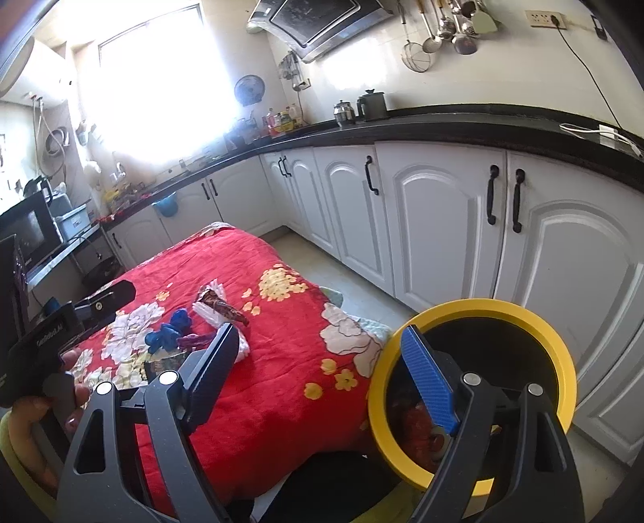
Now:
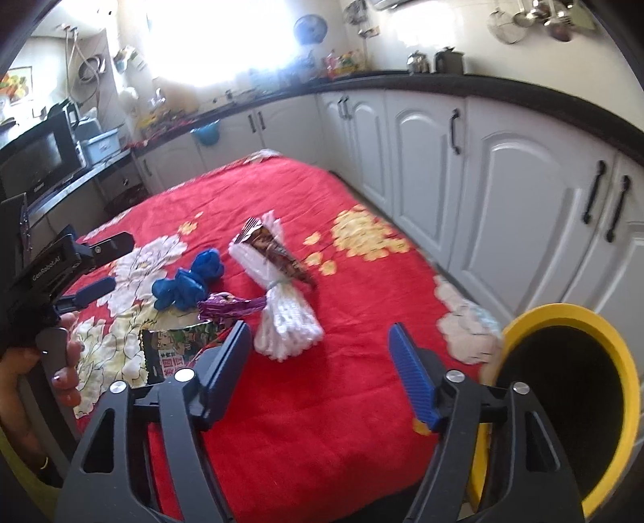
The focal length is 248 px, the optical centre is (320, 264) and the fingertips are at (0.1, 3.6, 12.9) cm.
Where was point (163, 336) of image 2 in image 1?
[157, 363]
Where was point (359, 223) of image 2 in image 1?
[275, 277]
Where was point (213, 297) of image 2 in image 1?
[186, 337]
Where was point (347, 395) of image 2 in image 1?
[265, 380]
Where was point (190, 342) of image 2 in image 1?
[175, 366]
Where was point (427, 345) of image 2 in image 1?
[310, 346]
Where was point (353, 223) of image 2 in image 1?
[271, 278]
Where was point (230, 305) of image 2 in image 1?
[195, 338]
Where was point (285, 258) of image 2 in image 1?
[225, 307]
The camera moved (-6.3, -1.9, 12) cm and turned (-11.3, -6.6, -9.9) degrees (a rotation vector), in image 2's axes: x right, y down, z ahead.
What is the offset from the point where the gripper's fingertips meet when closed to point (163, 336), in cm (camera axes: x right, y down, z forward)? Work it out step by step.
Same point in image 1: (157, 363)
Lens distortion: too large to triangulate
Depth by eye ≈ 16.1 cm
Right of the camera ≈ -12.4 cm
Down from the camera ≈ 5.7 cm
Offset = (right, down, depth) − fingertips = (-12.4, 5.7, 16.1) − (0.1, 3.6, 12.9) = (-12.5, 2.1, 3.2) cm
Between the fingers? no
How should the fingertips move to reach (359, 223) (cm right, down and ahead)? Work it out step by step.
Same point in image 1: (275, 277)
Lens distortion: small
With the camera's turn undone = (275, 277) rotated by (11.3, 6.6, 9.9) degrees = (306, 223)
Disparity in x = 306 − 359 = -53 px
Pixels from centre = 306 − 320 = -14 px
Depth = (focal length × move right − pixels from centre × move ahead) / disparity = (248 × (-6.3) − (-14) × 12) / (-53) = (-1562.4 − (-168)) / (-53) = -1394.4 / (-53) = 26.3 cm
Right of the camera = (x − centre x) × depth / focal length = (359 − 320) × 26.3 / 248 = 4.1 cm
Down from the camera = (y − centre y) × depth / focal length = (223 − 264) × 26.3 / 248 = -4.3 cm
Offset = (right, down, depth) − fingertips = (4.1, -4.3, 26.3) − (0.1, 3.6, 12.9) = (4.0, -7.9, 13.4) cm
Between the fingers? no
